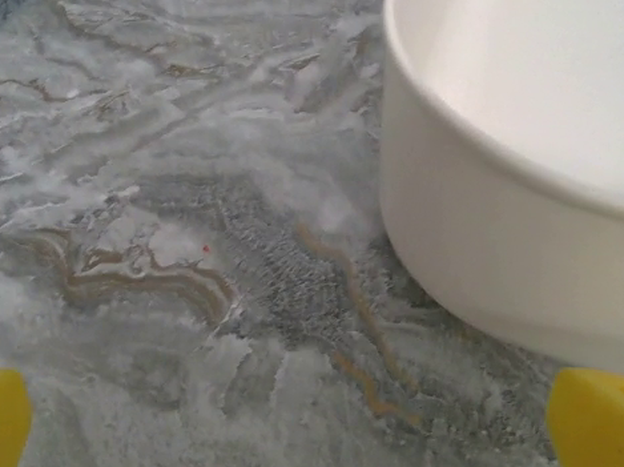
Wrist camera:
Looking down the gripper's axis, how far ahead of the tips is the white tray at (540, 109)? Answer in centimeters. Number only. 12.4
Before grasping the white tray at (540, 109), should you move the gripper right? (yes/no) yes
